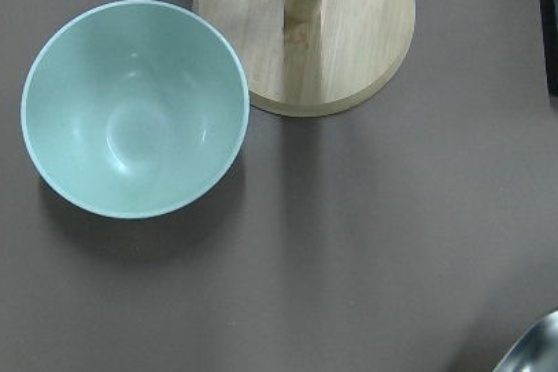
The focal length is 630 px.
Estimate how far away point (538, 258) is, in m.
0.399
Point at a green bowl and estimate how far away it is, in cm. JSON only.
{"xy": [136, 99], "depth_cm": 42.3}
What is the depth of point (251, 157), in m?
0.422
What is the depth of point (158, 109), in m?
0.422
